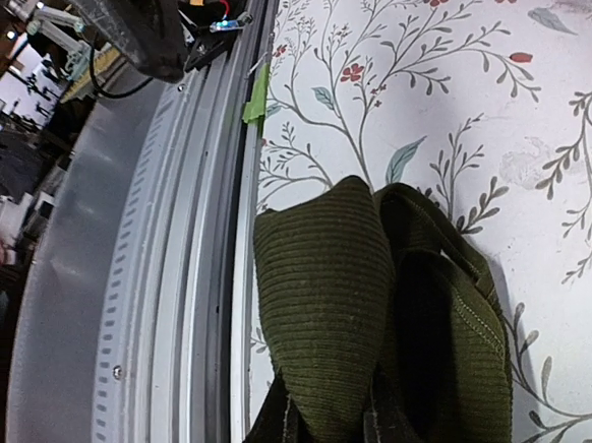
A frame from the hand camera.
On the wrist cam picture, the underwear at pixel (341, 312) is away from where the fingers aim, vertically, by 0.032 metres up.
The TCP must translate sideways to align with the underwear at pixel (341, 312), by 0.002 metres to the right.
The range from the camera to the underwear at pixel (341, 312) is 0.075 metres.
